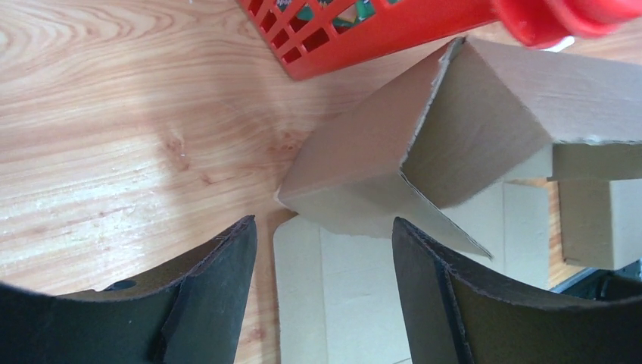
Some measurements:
lens-to-point at [66, 249] distance: 0.23 m.
lens-to-point at [518, 288] distance: 0.08 m.
the point at [135, 184] depth: 0.24 m.
the point at [378, 92] z distance from camera: 0.19 m.
camera-to-point at [163, 55] distance: 0.25 m.
